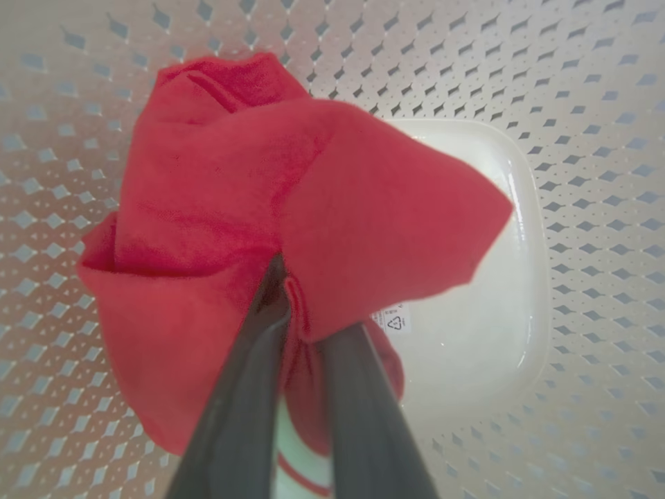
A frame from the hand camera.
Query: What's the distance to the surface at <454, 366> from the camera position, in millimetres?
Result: 227 millimetres
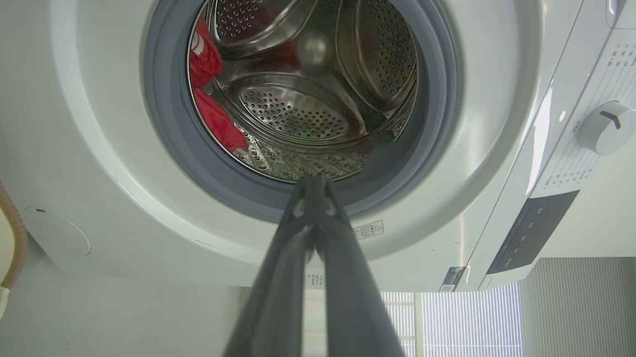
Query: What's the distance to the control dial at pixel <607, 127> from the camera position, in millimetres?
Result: 266 millimetres
